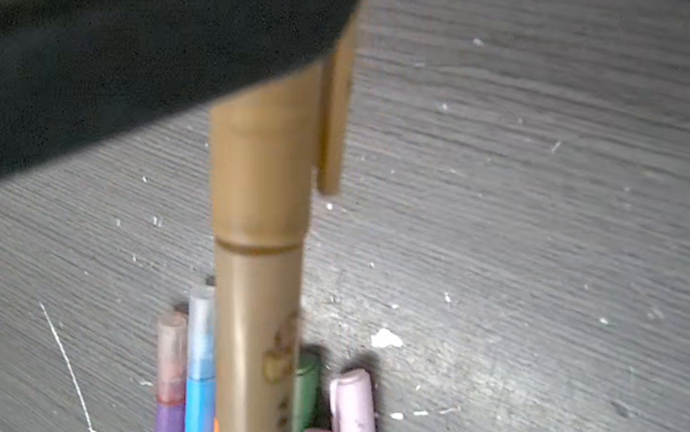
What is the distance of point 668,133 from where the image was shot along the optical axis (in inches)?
6.61

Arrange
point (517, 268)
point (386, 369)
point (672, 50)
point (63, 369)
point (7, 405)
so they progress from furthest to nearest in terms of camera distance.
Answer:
point (7, 405), point (63, 369), point (386, 369), point (517, 268), point (672, 50)

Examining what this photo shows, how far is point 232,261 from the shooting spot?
0.061m

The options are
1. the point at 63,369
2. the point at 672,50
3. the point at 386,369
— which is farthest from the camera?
the point at 63,369

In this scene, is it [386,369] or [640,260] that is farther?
[386,369]

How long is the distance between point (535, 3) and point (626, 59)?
0.028 m

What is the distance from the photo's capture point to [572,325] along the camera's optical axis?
0.186m

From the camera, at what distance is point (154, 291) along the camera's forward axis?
0.246 m

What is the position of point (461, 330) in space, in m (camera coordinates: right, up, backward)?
(0.038, -0.037, -0.199)

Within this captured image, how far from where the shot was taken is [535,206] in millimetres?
183

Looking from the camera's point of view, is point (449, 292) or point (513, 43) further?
point (449, 292)

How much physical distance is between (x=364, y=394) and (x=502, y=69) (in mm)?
113

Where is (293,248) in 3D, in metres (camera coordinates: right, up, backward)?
(-0.006, -0.003, -0.061)

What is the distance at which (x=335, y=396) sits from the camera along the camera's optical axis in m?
0.218

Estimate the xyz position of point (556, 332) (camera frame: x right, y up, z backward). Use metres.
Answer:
(0.065, -0.035, -0.188)

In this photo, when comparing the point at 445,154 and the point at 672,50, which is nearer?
the point at 672,50

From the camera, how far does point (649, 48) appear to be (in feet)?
0.543

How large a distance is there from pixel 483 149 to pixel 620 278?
53mm

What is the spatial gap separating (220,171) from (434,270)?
147 millimetres

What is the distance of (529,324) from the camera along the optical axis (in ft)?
0.626

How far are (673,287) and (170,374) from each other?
0.607 ft

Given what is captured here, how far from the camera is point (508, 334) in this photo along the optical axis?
0.636ft
